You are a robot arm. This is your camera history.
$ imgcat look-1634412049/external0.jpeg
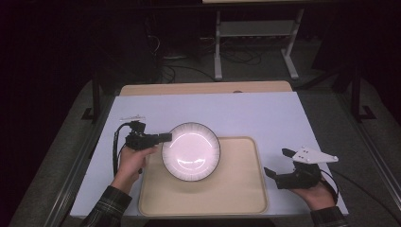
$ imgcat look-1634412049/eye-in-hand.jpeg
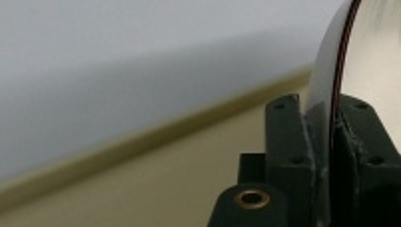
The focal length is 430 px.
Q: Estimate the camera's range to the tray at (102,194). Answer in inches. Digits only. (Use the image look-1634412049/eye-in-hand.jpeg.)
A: 7.0
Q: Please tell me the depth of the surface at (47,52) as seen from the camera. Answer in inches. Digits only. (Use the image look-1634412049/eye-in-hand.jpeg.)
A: 8.3
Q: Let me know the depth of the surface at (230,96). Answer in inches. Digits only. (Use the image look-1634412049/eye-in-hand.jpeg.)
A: 8.6
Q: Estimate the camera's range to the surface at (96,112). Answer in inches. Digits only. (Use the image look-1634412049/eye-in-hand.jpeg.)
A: 8.0
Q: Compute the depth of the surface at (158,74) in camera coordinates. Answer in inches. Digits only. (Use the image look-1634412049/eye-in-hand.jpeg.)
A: 8.9
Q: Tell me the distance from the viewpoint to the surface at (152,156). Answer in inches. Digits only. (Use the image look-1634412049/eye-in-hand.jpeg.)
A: 7.7
